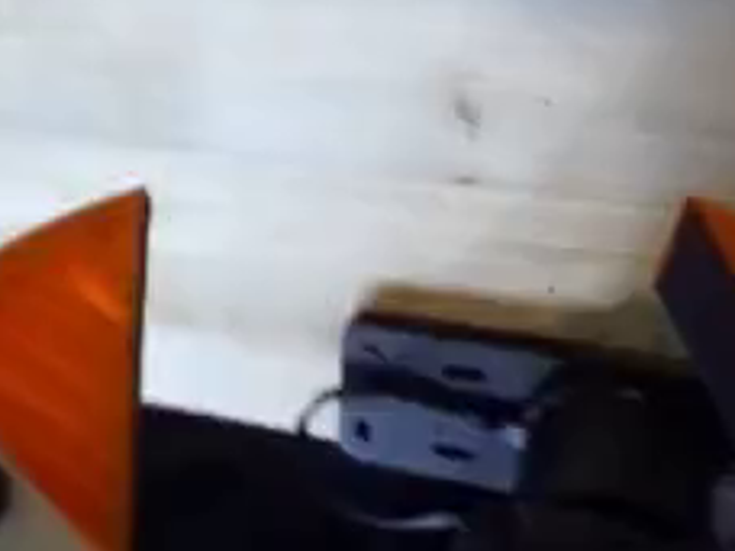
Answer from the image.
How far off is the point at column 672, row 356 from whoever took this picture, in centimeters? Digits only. 42.6
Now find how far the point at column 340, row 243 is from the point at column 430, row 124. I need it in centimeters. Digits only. 5.7
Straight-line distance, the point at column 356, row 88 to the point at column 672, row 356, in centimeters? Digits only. 13.9
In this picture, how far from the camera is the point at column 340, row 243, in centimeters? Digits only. 43.0
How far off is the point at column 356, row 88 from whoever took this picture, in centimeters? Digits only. 39.9
